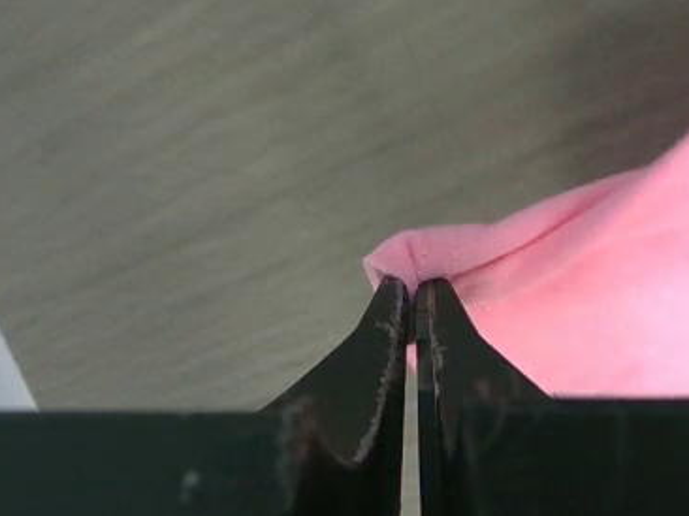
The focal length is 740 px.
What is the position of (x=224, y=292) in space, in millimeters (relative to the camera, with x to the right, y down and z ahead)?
(-51, 15, 333)

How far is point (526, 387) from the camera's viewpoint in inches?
3.52

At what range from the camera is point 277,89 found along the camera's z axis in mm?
293

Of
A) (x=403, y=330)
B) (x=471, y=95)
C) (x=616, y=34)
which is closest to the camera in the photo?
(x=403, y=330)

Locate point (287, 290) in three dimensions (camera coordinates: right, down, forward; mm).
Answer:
(-23, 13, 318)

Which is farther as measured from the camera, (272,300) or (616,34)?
(272,300)

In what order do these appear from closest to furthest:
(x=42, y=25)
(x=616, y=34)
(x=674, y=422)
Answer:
(x=674, y=422) → (x=616, y=34) → (x=42, y=25)

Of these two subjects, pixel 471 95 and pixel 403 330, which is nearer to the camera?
pixel 403 330

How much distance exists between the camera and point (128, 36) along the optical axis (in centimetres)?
31.7

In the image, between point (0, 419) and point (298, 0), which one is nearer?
point (0, 419)

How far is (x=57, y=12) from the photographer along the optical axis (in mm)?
330

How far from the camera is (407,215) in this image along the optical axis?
0.932 feet

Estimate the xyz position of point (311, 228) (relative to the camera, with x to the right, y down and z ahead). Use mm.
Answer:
(-13, -12, 305)

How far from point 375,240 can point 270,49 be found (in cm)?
8.5

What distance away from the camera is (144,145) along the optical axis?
1.081ft

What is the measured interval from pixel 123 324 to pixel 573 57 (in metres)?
0.240

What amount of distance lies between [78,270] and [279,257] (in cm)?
11.1

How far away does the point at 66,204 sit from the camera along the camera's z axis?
358 millimetres

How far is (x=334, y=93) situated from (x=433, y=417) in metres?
0.216

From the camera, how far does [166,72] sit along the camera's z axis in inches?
12.37

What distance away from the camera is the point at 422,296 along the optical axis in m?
0.135

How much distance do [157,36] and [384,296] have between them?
219 millimetres

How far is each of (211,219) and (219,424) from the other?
294mm
